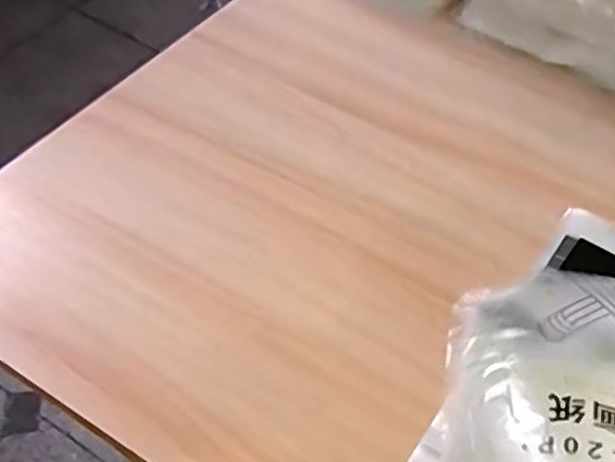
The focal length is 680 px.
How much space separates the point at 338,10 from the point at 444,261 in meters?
0.433

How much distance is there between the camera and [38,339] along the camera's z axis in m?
0.722

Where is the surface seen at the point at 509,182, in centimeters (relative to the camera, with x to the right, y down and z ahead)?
(23.7, -5.6, 78.3)

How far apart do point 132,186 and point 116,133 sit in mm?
78

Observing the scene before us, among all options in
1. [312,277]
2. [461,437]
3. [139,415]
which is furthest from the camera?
[312,277]

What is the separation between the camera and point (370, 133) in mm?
853

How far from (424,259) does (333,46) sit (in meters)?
0.345

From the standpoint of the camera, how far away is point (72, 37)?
246.1cm

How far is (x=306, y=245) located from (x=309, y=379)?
0.161m

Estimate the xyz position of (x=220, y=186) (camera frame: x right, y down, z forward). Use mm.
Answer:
(-95, -46, 830)

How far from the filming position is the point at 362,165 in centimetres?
82.3

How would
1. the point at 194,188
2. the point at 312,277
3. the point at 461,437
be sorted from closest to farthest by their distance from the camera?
the point at 461,437 → the point at 312,277 → the point at 194,188

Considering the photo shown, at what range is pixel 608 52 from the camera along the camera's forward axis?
835 millimetres

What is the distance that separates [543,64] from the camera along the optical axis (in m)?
0.891

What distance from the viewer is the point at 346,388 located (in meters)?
0.661

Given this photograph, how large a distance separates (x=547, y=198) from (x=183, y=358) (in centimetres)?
43.8

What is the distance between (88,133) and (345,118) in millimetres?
300

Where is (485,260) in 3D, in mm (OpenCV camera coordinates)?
(193, 31, 713)

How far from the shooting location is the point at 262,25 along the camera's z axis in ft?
3.161

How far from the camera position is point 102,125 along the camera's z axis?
0.881 meters

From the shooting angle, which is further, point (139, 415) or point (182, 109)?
point (182, 109)

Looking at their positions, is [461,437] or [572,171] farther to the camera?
[572,171]

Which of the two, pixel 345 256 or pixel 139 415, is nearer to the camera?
pixel 139 415
